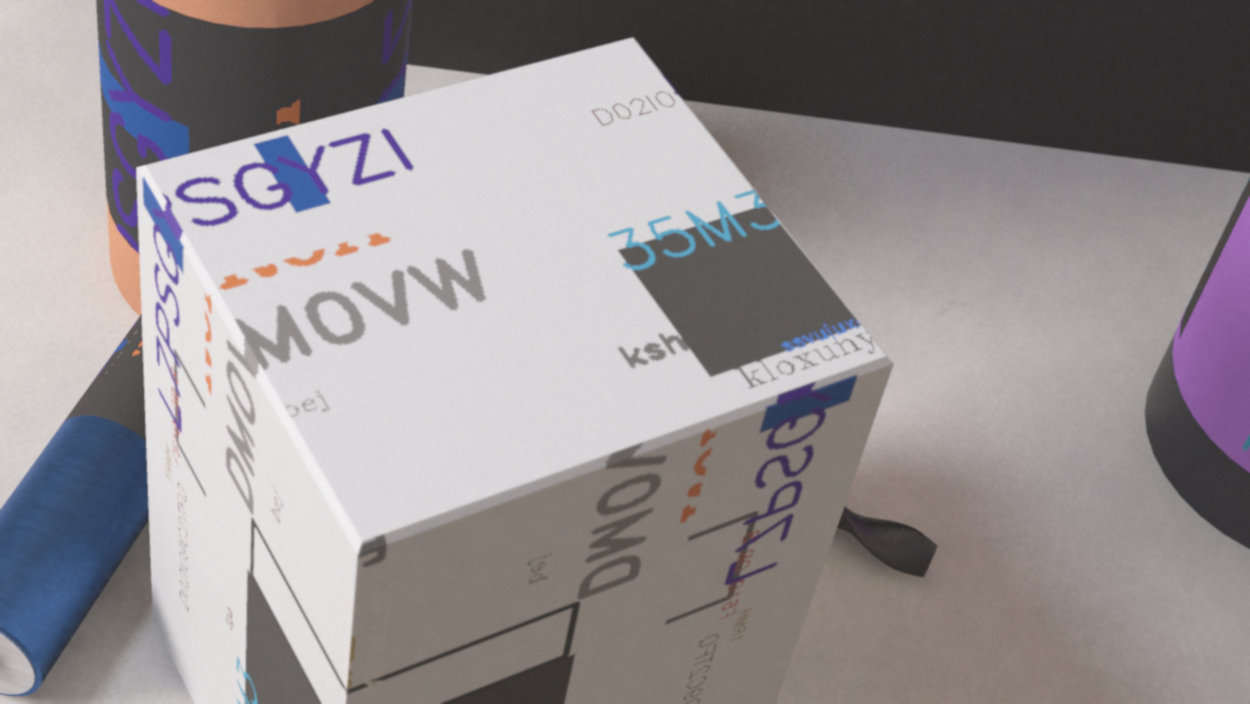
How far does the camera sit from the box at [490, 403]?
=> Around 23.0 centimetres
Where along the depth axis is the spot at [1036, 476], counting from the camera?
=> Around 35.6 centimetres
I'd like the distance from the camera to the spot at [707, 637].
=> Around 26.9 centimetres
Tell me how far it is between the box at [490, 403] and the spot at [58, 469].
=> Around 10.2 centimetres
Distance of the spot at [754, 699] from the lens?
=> Around 29.0 centimetres
